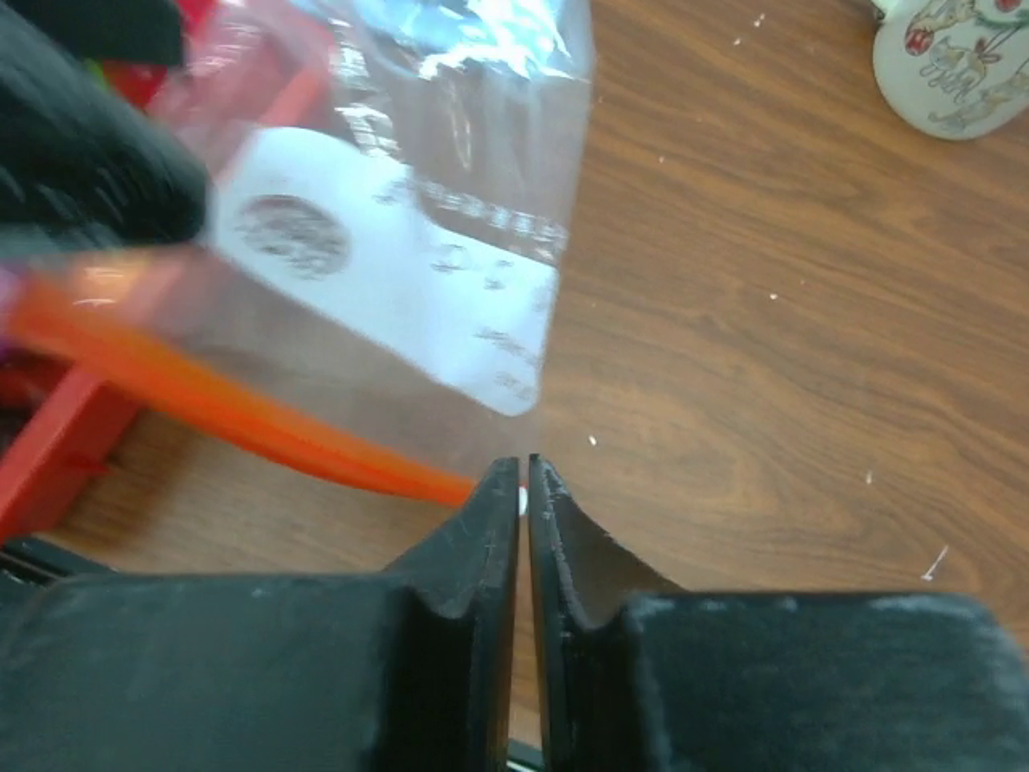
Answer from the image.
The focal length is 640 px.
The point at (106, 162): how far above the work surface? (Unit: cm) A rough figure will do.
27 cm.
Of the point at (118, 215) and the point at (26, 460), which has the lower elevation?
The point at (26, 460).
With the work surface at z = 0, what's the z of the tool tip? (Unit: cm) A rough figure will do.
20 cm.
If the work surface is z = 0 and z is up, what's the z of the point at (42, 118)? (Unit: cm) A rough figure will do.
27 cm.
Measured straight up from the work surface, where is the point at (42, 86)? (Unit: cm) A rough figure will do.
28 cm.
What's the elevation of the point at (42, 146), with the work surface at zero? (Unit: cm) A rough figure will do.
27 cm.
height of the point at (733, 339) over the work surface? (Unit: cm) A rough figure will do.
0 cm.
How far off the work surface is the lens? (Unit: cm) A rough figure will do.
35 cm.
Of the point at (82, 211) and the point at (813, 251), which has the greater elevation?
The point at (82, 211).
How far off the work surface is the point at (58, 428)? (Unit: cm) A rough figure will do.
7 cm.
